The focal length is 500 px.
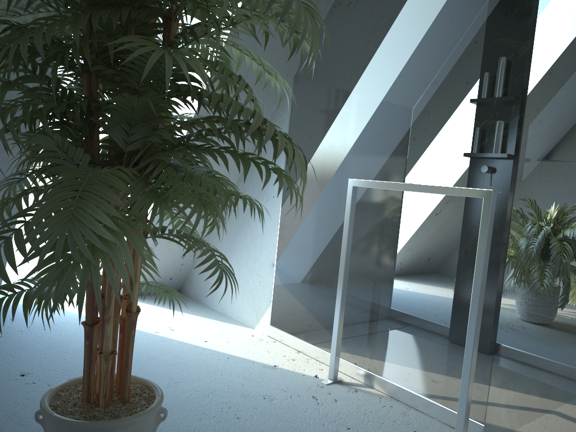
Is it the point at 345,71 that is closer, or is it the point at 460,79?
the point at 460,79

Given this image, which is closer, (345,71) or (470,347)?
(470,347)

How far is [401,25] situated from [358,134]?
47 centimetres

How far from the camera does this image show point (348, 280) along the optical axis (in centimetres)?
222

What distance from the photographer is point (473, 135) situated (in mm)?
1772

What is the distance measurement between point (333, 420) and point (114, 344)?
0.91 metres

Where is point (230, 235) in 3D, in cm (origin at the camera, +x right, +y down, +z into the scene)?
(-34, 12, 296)

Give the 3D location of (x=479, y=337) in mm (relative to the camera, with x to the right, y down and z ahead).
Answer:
(666, 421, 1733)

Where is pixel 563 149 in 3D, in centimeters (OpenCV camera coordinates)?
(137, -33, 249)

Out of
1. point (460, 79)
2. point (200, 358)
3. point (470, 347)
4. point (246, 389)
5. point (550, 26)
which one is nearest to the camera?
point (470, 347)

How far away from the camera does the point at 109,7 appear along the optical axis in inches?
41.2

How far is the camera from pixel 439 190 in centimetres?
173

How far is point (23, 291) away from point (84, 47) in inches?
21.5

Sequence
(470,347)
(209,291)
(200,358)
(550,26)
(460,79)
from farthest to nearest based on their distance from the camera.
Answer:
(209,291) → (550,26) → (200,358) → (460,79) → (470,347)

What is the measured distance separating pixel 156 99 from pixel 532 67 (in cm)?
229

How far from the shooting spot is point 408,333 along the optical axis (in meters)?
1.96

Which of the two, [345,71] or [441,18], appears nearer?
[441,18]

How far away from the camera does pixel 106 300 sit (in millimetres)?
1147

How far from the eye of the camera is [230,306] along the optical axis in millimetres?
2941

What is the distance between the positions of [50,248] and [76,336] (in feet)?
5.98

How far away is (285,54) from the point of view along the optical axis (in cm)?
244

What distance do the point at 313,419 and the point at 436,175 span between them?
998 millimetres

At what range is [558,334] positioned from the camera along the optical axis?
248 cm
